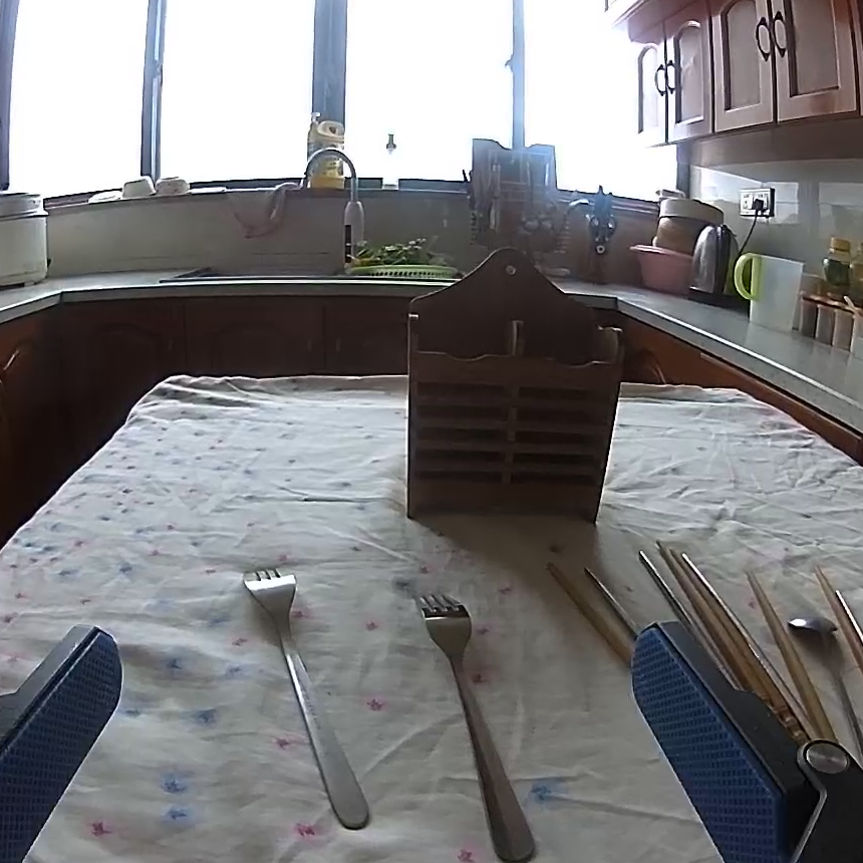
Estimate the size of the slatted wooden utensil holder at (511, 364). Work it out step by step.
Physical span ≈ 19.4 cm
Opposite edges: (513, 511), (517, 251)
Span in the image = sqrt((517 - 513)^2 + (511 - 251)^2) = 260 px
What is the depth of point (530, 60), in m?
1.888
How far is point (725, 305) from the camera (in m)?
1.466
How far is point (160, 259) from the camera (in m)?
1.981
